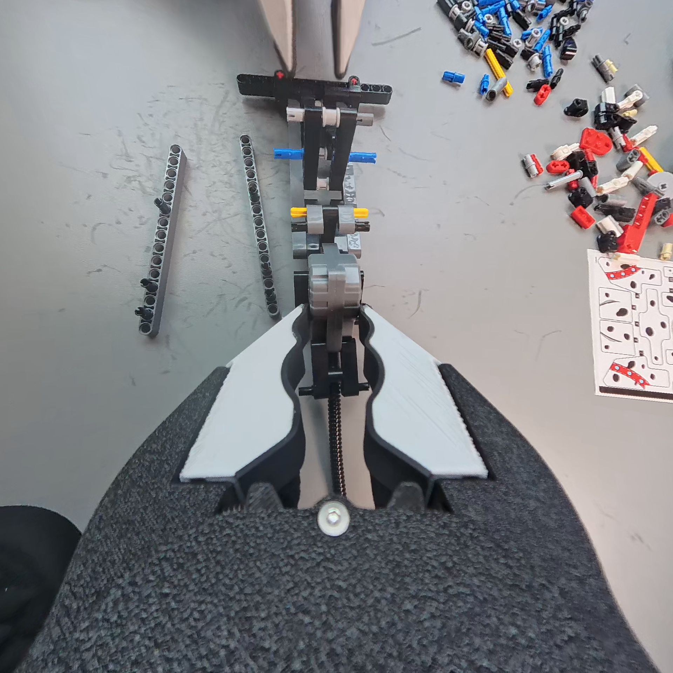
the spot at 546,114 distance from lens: 0.222 metres.
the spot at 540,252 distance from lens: 0.205 metres.
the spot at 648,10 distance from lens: 0.249 metres.
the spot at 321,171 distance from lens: 0.174 metres.
